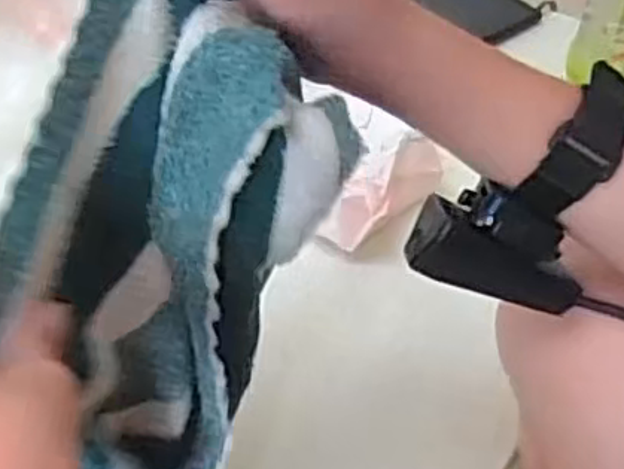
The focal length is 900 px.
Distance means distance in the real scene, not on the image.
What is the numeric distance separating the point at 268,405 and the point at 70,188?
270mm

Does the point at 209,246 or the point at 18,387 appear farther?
the point at 209,246

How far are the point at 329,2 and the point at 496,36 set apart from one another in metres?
0.596

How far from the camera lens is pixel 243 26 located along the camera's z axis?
0.329 metres

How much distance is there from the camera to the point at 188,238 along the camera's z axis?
324mm

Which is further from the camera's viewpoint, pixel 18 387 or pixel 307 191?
pixel 307 191

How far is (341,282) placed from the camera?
0.597 meters

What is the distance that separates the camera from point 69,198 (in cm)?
32.4

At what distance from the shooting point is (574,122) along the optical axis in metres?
0.367

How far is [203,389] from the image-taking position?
0.387m

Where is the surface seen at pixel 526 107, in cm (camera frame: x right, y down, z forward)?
(8.4, -5.0, 36.3)

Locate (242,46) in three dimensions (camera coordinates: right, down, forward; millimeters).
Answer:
(-24, -65, 308)

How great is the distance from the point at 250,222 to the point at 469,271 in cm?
11.0

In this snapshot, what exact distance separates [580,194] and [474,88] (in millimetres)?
60

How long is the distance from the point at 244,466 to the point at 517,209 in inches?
10.08

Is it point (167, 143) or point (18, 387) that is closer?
point (18, 387)

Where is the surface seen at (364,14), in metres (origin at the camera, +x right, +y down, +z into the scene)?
(0.019, -0.081, 0.332)

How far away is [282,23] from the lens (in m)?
0.335

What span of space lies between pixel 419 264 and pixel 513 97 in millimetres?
77

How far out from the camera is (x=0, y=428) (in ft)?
0.783

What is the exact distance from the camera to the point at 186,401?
39.8 cm
